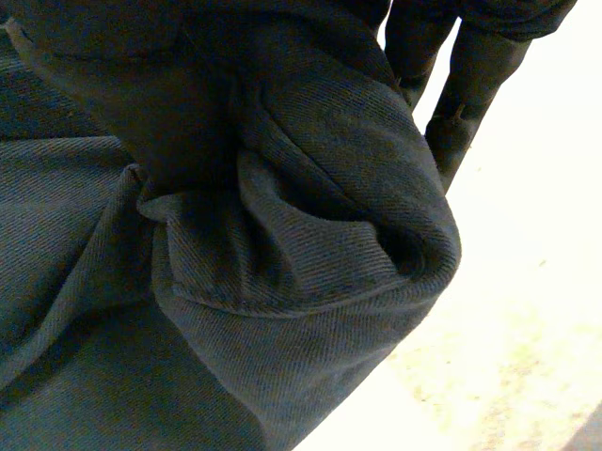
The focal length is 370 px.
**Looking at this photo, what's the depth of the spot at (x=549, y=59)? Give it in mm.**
about 552 millimeters

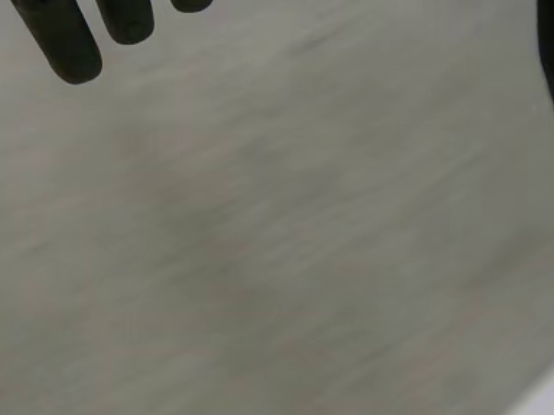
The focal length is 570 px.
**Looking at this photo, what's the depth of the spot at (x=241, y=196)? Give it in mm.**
about 709 millimeters

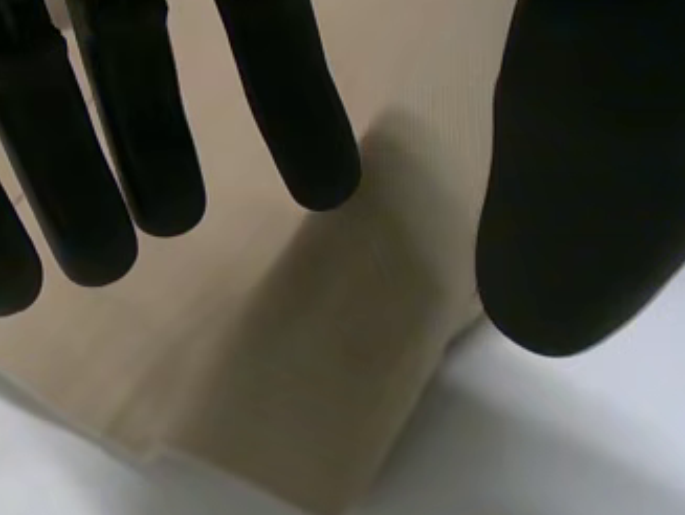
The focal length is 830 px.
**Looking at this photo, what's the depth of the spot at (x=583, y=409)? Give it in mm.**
about 186 millimeters

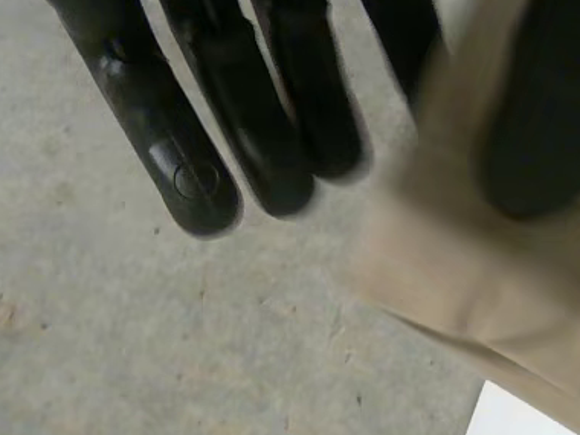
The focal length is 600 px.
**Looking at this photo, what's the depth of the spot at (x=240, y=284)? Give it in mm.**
about 533 millimeters

